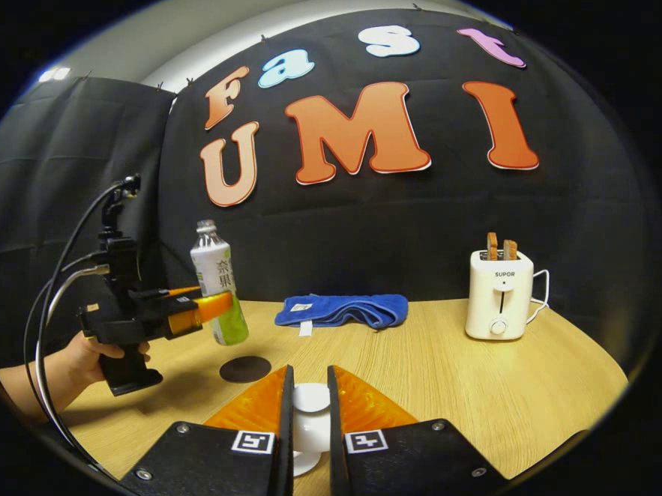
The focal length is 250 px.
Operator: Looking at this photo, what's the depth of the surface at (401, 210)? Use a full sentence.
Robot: Along the camera's viewing axis, the surface at (401, 210) is 550 millimetres out.
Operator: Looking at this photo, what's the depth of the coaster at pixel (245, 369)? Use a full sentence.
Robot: Along the camera's viewing axis, the coaster at pixel (245, 369) is 335 millimetres out.
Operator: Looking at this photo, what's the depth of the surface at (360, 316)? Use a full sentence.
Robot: Along the camera's viewing axis, the surface at (360, 316) is 505 millimetres out.
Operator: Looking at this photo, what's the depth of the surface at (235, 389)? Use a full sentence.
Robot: Along the camera's viewing axis, the surface at (235, 389) is 270 millimetres out.
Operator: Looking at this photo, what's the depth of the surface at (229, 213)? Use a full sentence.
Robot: Along the camera's viewing axis, the surface at (229, 213) is 740 millimetres out.
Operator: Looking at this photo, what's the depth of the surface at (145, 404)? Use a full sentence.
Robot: Along the camera's viewing axis, the surface at (145, 404) is 196 millimetres out.
